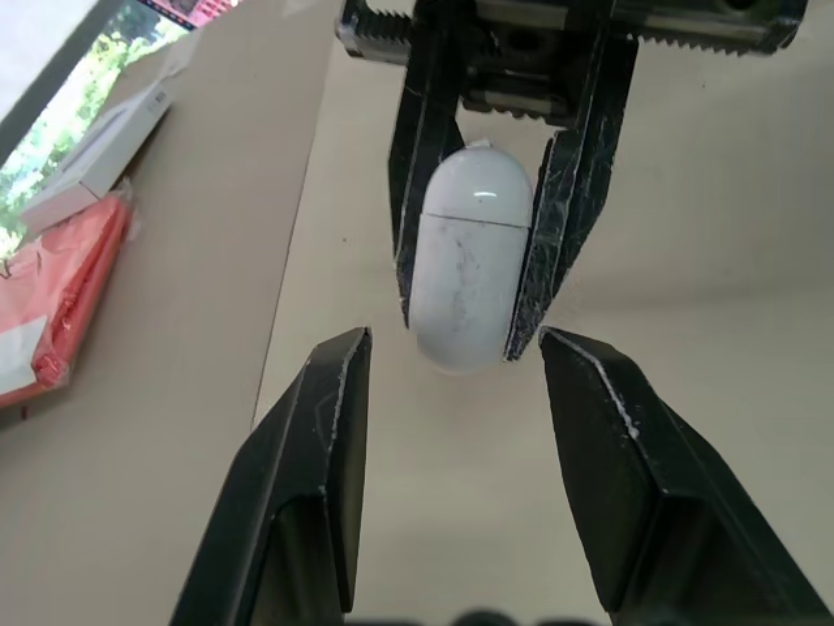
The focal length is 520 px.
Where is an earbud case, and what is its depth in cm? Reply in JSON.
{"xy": [471, 254], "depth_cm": 9.9}
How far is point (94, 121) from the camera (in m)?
0.56
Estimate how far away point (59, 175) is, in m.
0.48
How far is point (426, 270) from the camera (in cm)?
10.3
